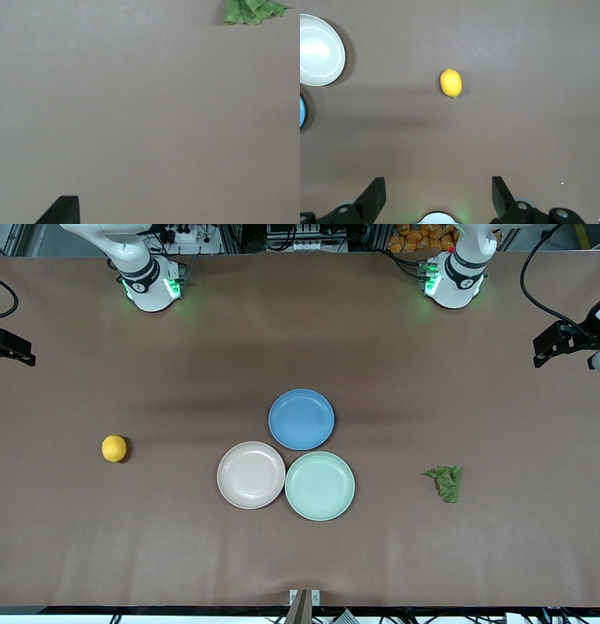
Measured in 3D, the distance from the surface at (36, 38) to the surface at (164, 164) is 29 centimeters.
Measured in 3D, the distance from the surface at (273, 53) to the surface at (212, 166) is 21 centimeters.
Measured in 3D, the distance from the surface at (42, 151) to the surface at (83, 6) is 26 centimeters.
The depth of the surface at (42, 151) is 69 centimeters.
